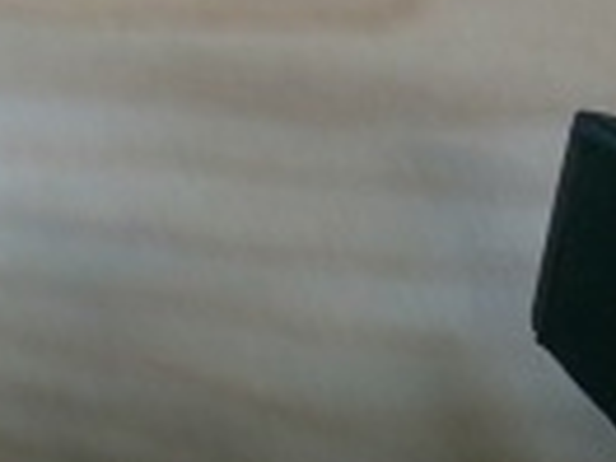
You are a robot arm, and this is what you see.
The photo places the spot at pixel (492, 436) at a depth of 4.9 in.
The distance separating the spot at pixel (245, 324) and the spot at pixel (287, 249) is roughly 0.4 in.
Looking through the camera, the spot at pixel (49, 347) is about 4.8 in away.
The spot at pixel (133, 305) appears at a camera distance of 4.9 in.
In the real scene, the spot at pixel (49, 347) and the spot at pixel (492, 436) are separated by 2.0 in, point to point.
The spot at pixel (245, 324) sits 4.9 in from the camera.
